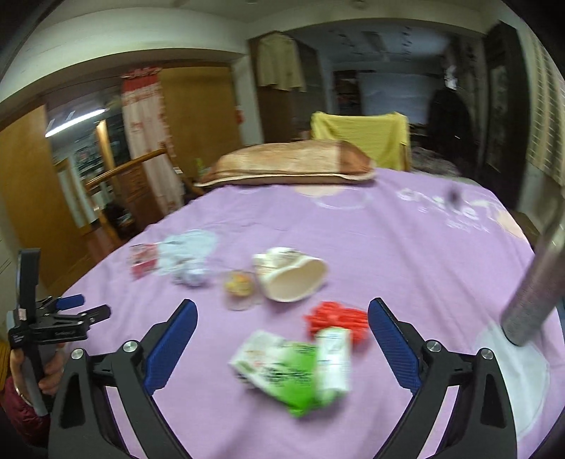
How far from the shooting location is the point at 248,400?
0.544ft

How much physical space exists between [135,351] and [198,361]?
18.0cm

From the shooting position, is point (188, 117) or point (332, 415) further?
point (188, 117)

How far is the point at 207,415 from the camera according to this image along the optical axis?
0.15 metres

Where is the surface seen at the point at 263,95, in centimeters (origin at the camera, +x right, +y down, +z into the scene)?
(-24.0, -168.5, 212.2)

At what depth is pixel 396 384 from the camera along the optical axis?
155 mm

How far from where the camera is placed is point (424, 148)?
2.69 m

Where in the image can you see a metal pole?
(529, 300)

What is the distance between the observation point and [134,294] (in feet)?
1.01

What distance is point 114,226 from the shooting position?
2986 millimetres

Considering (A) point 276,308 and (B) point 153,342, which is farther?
(A) point 276,308

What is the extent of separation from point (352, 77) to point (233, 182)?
508.0cm

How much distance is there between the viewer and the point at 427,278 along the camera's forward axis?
255 millimetres

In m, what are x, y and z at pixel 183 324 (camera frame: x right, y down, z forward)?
(-0.048, 0.040, 0.091)

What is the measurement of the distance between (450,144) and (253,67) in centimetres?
234.5

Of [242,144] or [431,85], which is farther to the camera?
[431,85]

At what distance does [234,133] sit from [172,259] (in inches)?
97.22

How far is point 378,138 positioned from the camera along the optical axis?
107.8 cm
